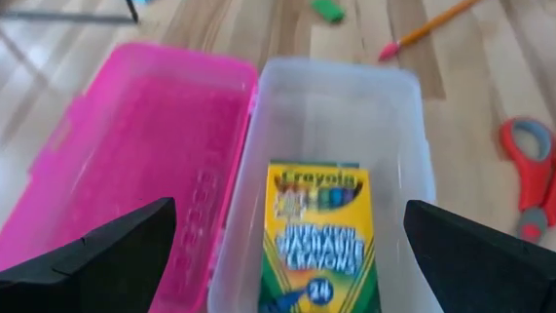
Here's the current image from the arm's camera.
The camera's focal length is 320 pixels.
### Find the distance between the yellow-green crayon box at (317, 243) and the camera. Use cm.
19.3

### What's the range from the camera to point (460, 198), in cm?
24.5

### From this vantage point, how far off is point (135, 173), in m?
0.251

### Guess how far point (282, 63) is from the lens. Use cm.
27.1

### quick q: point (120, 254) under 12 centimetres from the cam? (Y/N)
Y

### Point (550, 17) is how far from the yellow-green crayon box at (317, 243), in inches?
15.0

